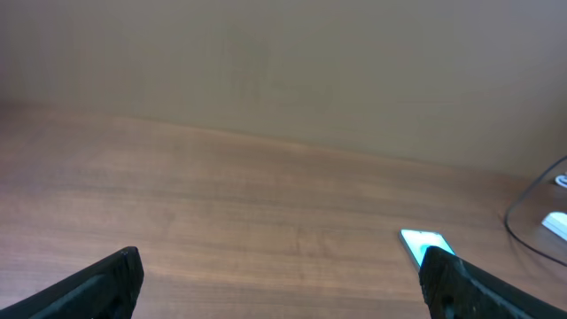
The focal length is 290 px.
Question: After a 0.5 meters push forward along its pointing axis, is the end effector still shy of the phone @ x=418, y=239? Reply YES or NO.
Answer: NO

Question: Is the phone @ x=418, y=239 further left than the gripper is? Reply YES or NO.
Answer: NO

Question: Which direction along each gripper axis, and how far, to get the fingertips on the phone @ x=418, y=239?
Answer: right: 0.197 meters; down: 0.215 meters; forward: 0.253 meters

